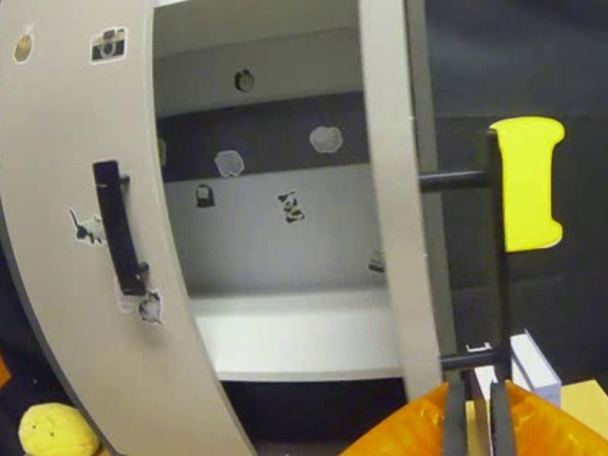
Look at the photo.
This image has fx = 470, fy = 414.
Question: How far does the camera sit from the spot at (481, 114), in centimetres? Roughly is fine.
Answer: 62 cm

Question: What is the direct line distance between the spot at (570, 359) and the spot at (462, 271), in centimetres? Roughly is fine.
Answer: 32 cm

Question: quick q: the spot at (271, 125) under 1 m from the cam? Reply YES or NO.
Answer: YES

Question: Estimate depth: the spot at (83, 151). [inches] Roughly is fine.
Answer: 17 in

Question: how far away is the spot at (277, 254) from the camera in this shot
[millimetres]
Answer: 740 mm

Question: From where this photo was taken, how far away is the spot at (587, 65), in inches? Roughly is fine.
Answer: 24 in

